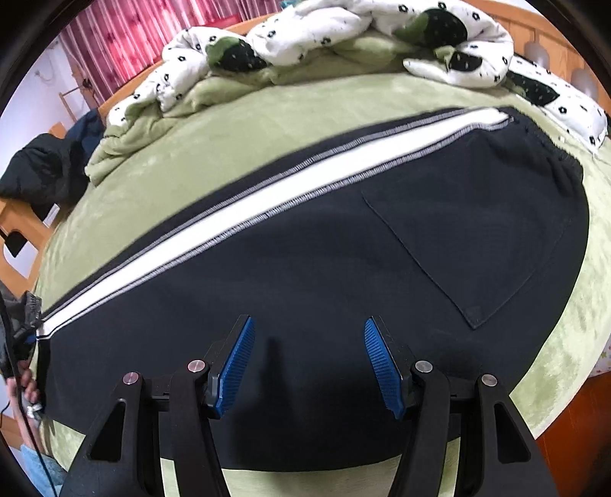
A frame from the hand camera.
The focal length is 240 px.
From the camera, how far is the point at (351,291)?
Estimated at 6.1 inches.
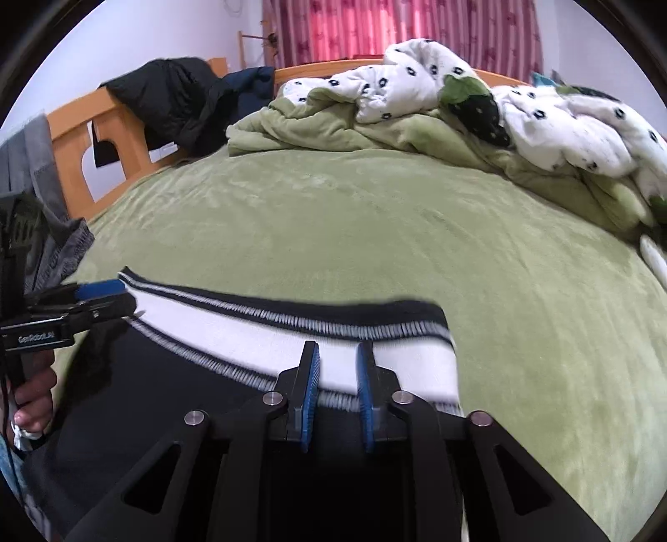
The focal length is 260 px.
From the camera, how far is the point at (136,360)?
Estimated at 4.9 inches.
